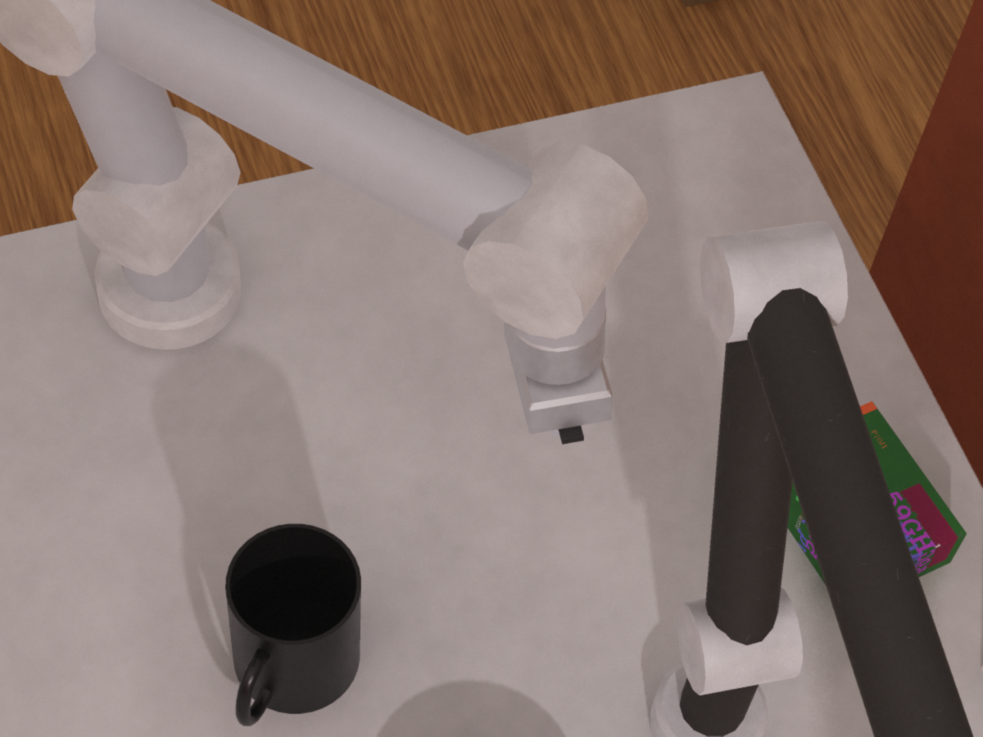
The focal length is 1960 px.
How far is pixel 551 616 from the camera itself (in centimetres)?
141.6

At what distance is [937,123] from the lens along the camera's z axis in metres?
1.873

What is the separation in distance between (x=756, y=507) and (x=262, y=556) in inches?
14.26

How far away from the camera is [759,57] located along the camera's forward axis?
9.182ft

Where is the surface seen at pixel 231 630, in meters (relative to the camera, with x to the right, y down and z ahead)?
(-0.175, 0.176, 1.315)

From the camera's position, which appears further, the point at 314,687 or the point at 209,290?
the point at 209,290

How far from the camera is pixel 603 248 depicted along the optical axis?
3.982 ft

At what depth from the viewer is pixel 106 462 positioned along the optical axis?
4.796ft

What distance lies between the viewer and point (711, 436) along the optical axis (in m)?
1.508

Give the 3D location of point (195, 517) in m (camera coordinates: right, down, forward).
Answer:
(-0.218, 0.109, 1.441)

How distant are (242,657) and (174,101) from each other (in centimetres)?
149.8

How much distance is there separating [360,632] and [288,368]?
258 mm

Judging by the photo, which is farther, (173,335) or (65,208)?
(65,208)

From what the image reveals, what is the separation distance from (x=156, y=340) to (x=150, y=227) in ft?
0.466

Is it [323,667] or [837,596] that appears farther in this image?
[323,667]

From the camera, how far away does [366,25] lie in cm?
278.3

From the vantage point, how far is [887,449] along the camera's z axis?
1457 mm
